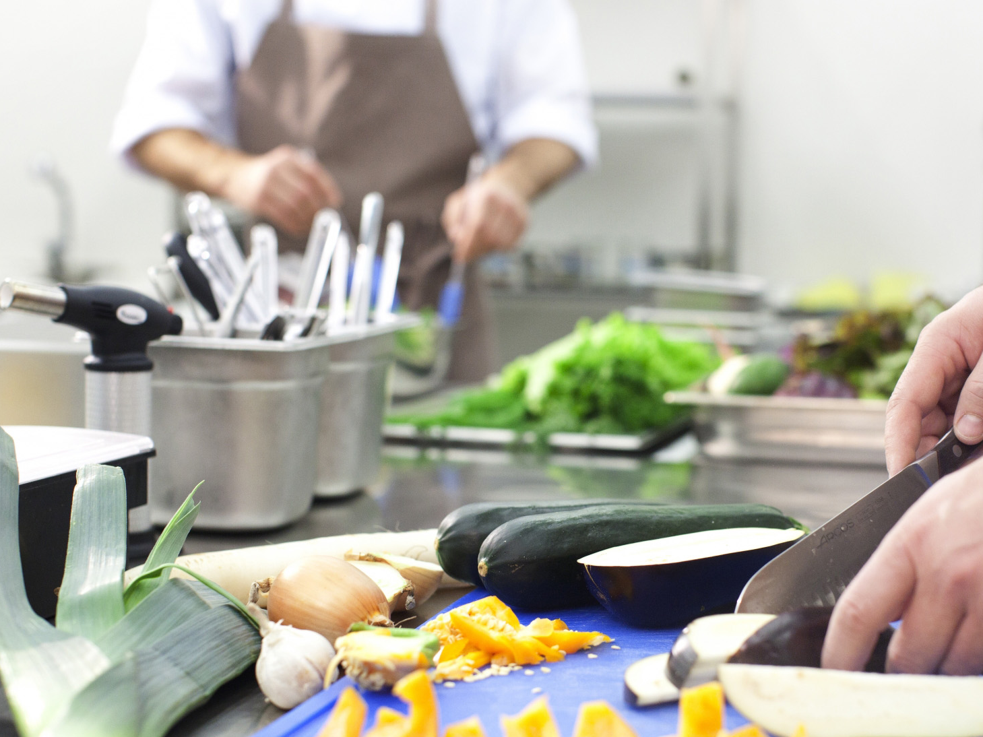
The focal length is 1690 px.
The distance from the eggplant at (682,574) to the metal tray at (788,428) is 703 mm.
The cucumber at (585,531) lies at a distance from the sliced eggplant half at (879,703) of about 271 mm.
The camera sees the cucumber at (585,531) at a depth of 1048 mm.
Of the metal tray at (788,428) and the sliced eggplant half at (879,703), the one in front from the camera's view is the sliced eggplant half.
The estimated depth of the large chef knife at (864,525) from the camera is 987 mm.
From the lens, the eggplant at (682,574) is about 1000 mm away.
